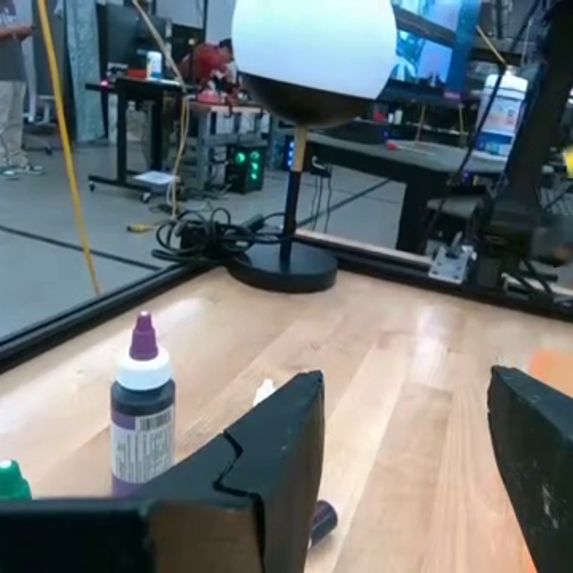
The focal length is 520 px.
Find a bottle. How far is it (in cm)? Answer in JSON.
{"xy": [144, 392], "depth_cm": 27.6}
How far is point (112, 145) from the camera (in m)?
5.040
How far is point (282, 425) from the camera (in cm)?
7.7
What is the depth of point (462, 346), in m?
0.594
